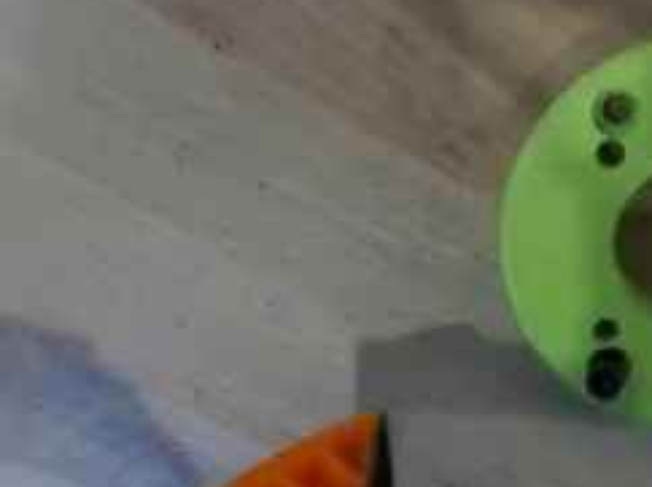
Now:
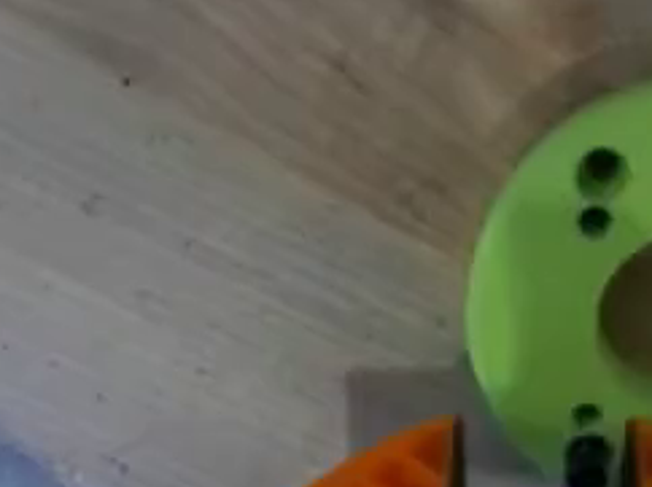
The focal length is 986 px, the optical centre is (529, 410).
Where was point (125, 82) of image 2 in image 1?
[215, 47]
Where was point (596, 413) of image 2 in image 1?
[615, 328]
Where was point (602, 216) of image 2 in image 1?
[616, 148]
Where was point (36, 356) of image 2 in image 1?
[128, 288]
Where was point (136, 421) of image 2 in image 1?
[210, 348]
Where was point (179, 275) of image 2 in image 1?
[253, 215]
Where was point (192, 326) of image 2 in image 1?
[263, 261]
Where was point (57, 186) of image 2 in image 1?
[154, 137]
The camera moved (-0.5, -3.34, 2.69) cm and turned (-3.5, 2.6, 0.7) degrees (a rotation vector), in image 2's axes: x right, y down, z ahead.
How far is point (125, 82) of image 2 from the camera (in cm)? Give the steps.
In image 1: (215, 47)
Lens distortion: small
Without the rotation = (215, 47) rotated by (3.5, -2.6, -0.7) degrees = (151, -25)
Parallax in y = -25 − 82 = -107 px
Pixels from centre = -25 − 410 = -435 px
Depth = (focal length × move down − pixels from centre × move ahead) ÷ parallax = (986 × (-3.34) − (-435) × 2.69) ÷ (-107) = (-3293.24 − (-1170.15)) ÷ (-107) = -2123.09 ÷ (-107) = 19.8 cm
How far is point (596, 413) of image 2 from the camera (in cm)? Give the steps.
In image 1: (615, 328)
Lens distortion: small
Without the rotation = (615, 328) rotated by (3.5, -2.6, -0.7) degrees = (569, 267)
Parallax in y = 267 − 413 = -146 px
Pixels from centre = 267 − 410 = -143 px
Depth = (focal length × move down − pixels from centre × move ahead) ÷ parallax = (986 × (-3.34) − (-143) × 2.69) ÷ (-146) = (-3293.24 − (-384.67)) ÷ (-146) = -2908.57 ÷ (-146) = 19.9 cm
